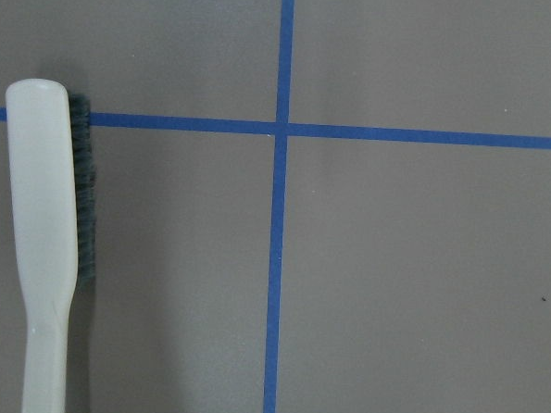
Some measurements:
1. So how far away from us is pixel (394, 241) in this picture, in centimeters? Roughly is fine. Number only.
35
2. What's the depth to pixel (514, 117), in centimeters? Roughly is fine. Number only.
36
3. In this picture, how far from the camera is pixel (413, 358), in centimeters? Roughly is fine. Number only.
36
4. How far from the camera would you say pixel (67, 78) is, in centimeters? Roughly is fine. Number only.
32
